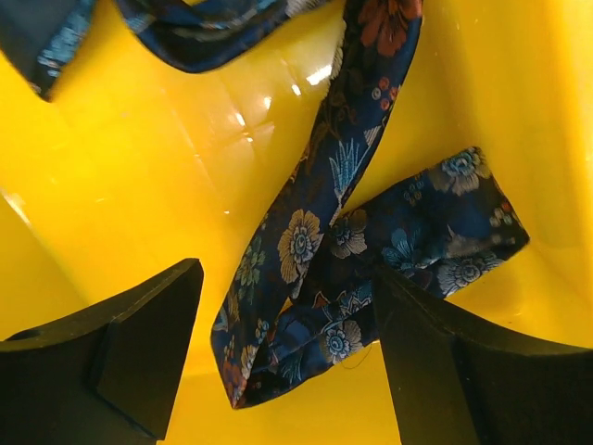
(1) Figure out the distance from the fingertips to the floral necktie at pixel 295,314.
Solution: about 24 millimeters
